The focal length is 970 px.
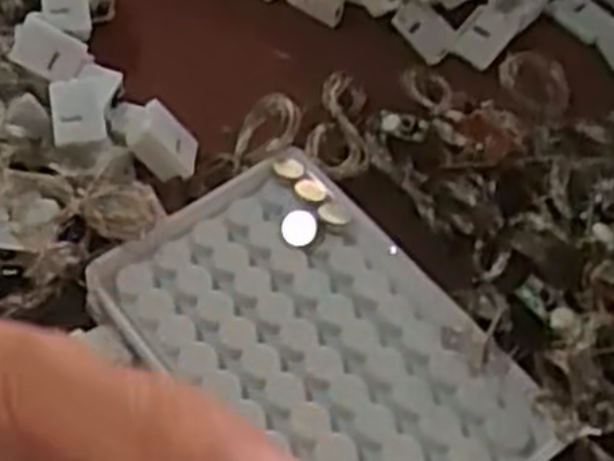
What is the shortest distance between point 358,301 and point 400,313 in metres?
0.014

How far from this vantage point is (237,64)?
424 millimetres

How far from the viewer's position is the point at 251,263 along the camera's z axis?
0.342 meters

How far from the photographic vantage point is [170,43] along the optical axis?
425 mm

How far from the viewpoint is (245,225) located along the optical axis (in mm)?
349

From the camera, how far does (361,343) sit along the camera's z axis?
33.3 cm

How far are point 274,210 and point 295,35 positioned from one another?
117 mm

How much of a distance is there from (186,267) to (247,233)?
0.99 inches

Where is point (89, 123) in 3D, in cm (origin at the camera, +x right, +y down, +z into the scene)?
(-7.9, -3.9, 34.8)

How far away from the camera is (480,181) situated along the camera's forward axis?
37.1 cm

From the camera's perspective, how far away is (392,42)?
44.1 centimetres

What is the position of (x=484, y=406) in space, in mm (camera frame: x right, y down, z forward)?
(51, 53, 330)

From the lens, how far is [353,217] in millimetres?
356

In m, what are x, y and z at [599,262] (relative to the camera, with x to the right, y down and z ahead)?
(0.090, 0.008, 0.345)

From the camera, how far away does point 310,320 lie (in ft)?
1.099
